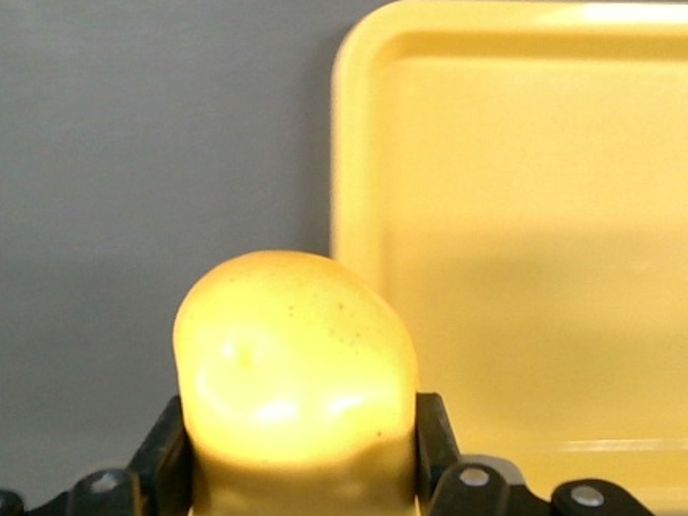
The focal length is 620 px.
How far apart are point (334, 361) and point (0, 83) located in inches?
10.39

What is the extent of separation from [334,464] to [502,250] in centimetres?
22.1

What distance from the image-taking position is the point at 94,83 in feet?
0.989

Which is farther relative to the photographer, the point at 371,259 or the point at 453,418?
the point at 453,418

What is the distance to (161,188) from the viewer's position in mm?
315

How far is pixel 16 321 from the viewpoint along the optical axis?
328 mm

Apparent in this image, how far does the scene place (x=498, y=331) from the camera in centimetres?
33.5

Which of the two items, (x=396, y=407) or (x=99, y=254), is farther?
(x=99, y=254)

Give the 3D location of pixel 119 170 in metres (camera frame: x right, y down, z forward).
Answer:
(-0.114, -0.045, 0.312)

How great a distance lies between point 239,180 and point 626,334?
0.226 m

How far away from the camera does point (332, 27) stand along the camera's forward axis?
0.299 meters

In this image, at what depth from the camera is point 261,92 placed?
1.001 feet

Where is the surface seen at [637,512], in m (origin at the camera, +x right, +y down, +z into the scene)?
(0.050, 0.043, 0.107)

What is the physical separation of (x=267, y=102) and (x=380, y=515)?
8.74 inches

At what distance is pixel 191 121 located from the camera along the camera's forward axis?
0.307 m

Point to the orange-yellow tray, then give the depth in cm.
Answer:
[595,261], 32.9 cm

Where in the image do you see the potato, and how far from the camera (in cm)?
[296, 388], 12.5 cm

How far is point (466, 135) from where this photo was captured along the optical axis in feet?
1.021

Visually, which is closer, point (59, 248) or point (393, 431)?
point (393, 431)
